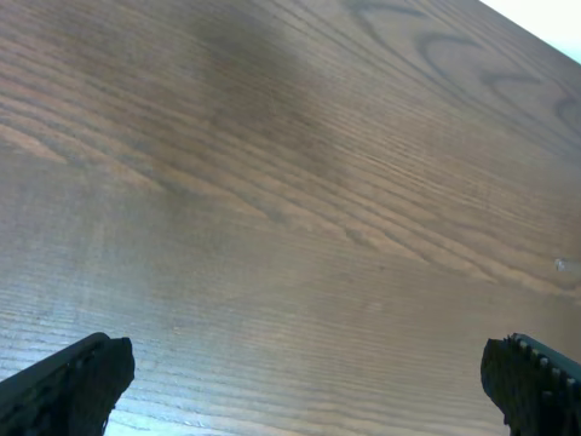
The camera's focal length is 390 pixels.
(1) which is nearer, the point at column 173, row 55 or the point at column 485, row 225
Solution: The point at column 173, row 55
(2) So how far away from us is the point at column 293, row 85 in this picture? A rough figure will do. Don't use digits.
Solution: Three hundred seventy-eight millimetres
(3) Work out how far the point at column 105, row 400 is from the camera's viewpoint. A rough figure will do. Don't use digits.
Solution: Eighty-five millimetres
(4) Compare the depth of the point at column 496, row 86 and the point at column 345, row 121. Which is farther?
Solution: The point at column 496, row 86
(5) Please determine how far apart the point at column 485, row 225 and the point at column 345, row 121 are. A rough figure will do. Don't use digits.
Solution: Two hundred eleven millimetres
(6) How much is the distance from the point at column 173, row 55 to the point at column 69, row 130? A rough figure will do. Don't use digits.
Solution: One hundred five millimetres
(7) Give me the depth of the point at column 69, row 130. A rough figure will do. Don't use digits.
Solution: Three hundred four millimetres
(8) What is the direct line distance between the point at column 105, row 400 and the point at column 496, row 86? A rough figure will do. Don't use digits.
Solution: Five hundred forty millimetres
